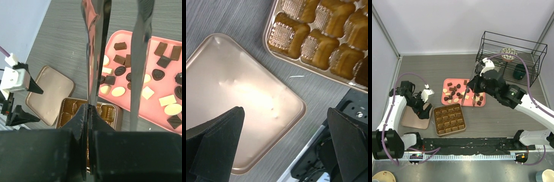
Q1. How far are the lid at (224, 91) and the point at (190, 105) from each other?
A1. 53 mm

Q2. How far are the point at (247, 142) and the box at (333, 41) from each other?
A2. 220 mm

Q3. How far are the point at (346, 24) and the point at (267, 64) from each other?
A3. 131 mm

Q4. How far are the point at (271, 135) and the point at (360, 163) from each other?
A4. 202 mm

